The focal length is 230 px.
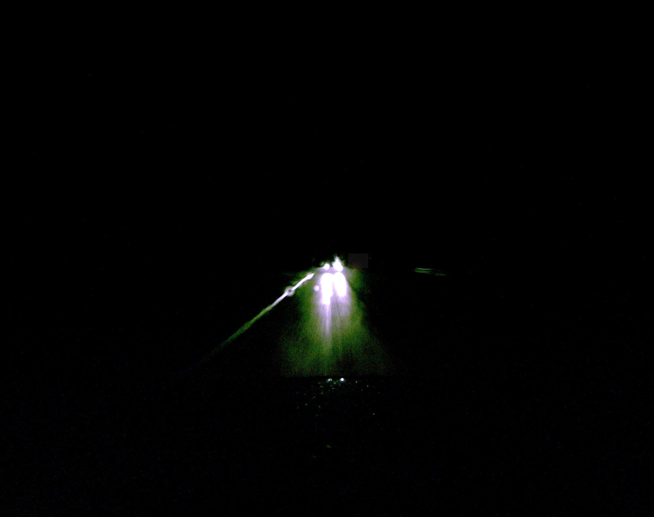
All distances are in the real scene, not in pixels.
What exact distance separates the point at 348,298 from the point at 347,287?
3.78 m

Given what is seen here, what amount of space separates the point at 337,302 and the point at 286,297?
2.51m

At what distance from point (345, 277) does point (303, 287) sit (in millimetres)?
7589

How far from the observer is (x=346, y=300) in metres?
9.44

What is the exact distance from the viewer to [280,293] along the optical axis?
10107 mm

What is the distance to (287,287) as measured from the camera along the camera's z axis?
1244cm

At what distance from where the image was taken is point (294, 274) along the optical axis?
71.2 ft

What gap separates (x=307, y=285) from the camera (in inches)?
584

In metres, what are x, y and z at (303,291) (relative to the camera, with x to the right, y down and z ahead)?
(-1.29, 1.60, 12.18)

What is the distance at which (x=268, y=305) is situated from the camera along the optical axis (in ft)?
25.5

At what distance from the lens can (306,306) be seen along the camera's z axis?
8332 millimetres

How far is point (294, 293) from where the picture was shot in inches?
455

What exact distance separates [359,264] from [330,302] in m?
32.1

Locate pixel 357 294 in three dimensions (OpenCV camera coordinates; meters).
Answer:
(1.37, 1.55, 10.69)

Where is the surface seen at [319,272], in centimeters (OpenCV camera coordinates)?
(-119, 143, 3008)

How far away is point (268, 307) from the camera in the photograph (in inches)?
304
